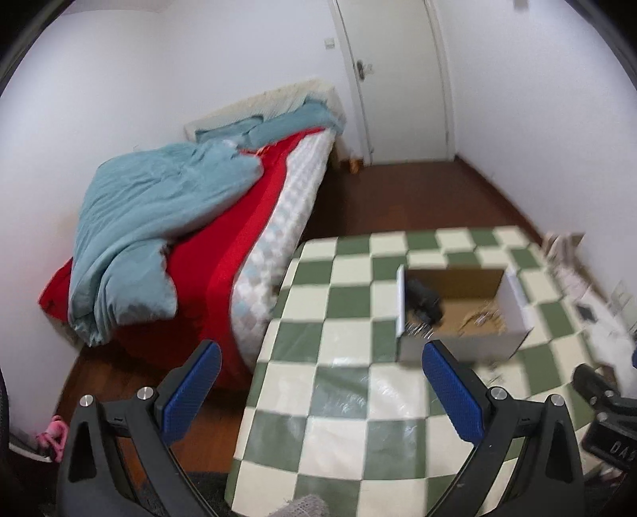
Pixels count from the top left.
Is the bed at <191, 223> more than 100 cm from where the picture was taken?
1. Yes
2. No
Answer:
2.
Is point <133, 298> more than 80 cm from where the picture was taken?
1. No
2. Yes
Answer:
1.
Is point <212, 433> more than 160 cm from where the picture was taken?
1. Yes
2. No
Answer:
2.
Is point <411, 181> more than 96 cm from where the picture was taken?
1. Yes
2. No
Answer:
1.
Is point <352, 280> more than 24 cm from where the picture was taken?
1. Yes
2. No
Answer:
1.
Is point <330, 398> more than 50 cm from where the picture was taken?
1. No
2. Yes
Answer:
1.
